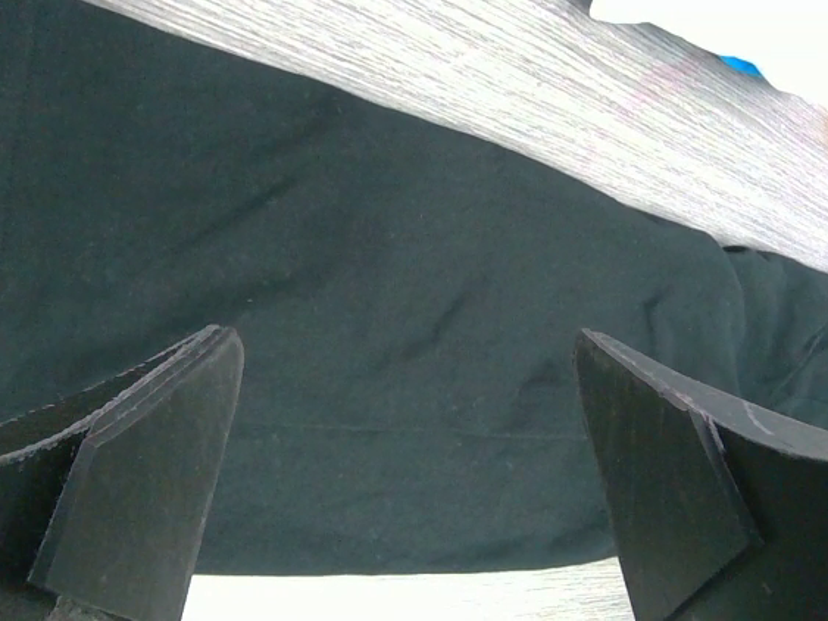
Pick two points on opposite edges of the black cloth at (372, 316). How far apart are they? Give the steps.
True span ≈ 21.1 cm
Opposite edges: (281, 573), (440, 127)
Span in pixels = sqrt((440 - 281)^2 + (573 - 127)^2) = 473 px
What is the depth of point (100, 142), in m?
0.20
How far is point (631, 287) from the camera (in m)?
0.34
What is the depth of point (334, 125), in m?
0.23
